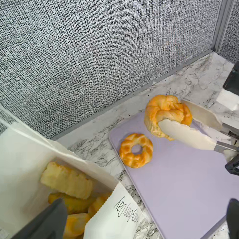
Right now, the twisted pastry seen at column 167, row 113 is eighteen centimetres from the gripper tips.
